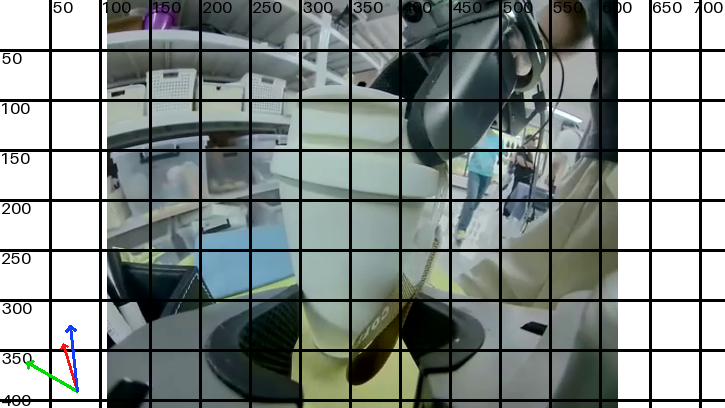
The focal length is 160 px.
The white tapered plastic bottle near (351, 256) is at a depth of 72 millimetres.
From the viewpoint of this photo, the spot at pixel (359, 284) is 79 millimetres away.
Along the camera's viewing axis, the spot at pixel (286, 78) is 1037 millimetres out.
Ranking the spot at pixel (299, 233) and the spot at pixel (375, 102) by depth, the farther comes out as the spot at pixel (299, 233).
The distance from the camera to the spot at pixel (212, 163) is 553 millimetres.
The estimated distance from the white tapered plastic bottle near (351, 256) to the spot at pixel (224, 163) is 898 millimetres.
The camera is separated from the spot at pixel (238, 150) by 646 millimetres.
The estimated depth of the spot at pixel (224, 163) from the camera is 605 millimetres.
